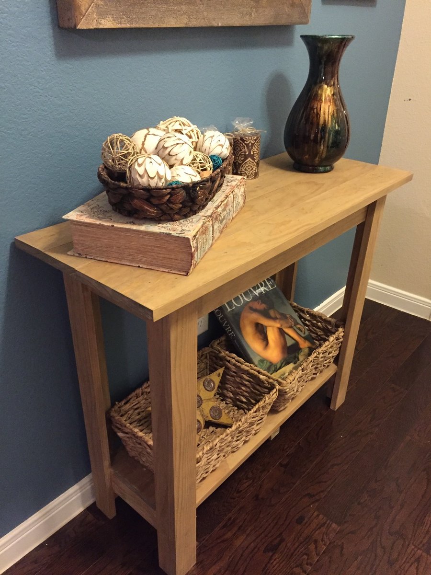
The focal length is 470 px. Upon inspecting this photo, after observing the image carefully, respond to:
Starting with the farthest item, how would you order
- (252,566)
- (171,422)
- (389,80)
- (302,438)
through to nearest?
(389,80) > (302,438) > (252,566) > (171,422)

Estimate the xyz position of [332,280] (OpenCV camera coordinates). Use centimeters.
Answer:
(51, -3, 207)

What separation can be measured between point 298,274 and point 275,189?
2.36 ft

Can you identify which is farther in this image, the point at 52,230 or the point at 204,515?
the point at 204,515

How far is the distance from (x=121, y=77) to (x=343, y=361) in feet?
3.57

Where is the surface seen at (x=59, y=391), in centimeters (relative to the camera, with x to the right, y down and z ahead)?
(-36, 24, 108)

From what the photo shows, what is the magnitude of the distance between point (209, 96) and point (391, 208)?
1208 mm

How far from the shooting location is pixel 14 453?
1.04 m

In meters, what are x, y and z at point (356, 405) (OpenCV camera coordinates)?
(0.49, 0.41, 1.65)

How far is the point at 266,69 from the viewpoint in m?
1.28

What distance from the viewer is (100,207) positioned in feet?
2.72

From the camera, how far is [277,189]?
1142mm

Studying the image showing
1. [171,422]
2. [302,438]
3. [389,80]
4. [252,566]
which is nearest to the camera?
[171,422]

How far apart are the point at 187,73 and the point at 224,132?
0.67 ft

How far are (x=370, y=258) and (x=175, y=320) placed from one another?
2.81 ft

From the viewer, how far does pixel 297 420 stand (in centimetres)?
158

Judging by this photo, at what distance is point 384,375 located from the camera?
1.80 meters

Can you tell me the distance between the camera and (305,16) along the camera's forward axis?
4.15 ft

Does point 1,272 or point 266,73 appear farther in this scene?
point 266,73

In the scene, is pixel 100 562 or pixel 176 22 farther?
pixel 100 562

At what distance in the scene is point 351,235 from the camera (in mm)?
2084

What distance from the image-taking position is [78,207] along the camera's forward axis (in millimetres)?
872

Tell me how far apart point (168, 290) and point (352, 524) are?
3.06 ft
